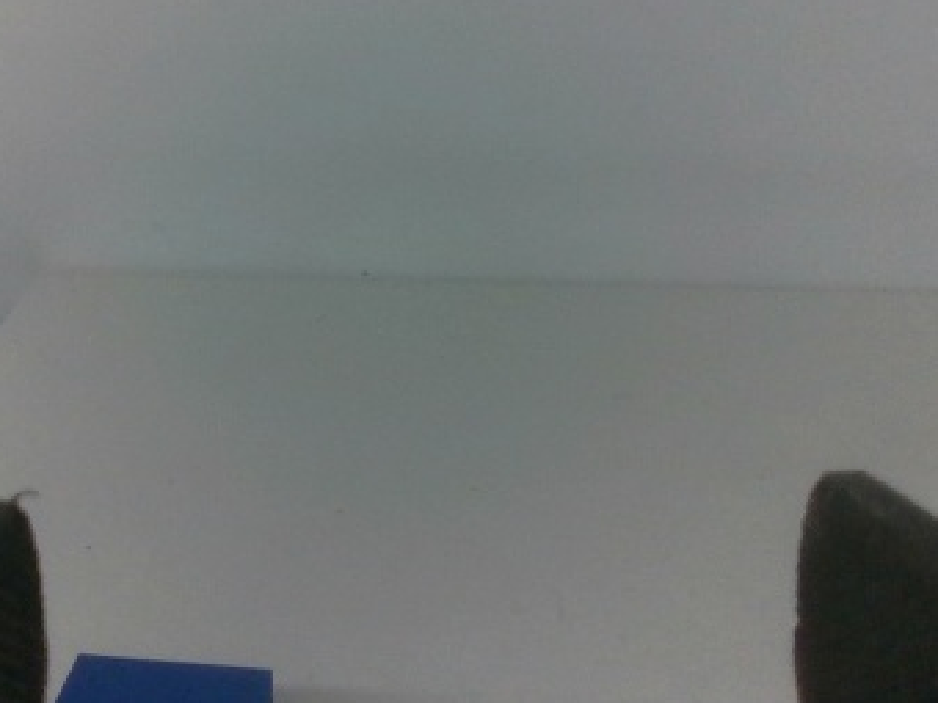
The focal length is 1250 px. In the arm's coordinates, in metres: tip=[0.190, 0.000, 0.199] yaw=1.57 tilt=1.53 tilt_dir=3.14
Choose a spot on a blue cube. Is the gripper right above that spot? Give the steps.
Blue cube: pixel (158, 698)
Going straight down, the gripper lands: below the picture
Gap right in the picture: about -0.053 m
Gap up in the picture: about 0.138 m
Picture right, in the arm's axes = (cos(yaw), sin(yaw)) = (cos(1.57), sin(1.57)) = (0.001, 1.000)
Picture up, in the arm's axes = (-sin(yaw), cos(yaw)) = (-1.000, 0.001)
Move = gap right * picture right + gap up * picture up = -0.053 * (0.001, 1.000) + 0.138 * (-1.000, 0.001) = (-0.138, -0.053) m
New position = tip + move = (0.190, 0.000) + (-0.138, -0.053) = (0.052, -0.053) m
Length of the move = sqrt((-0.138)^2 + (-0.053)^2) = 0.148 m
Lined up (within 0.02 m)? 0.148 >= 0.02, so no
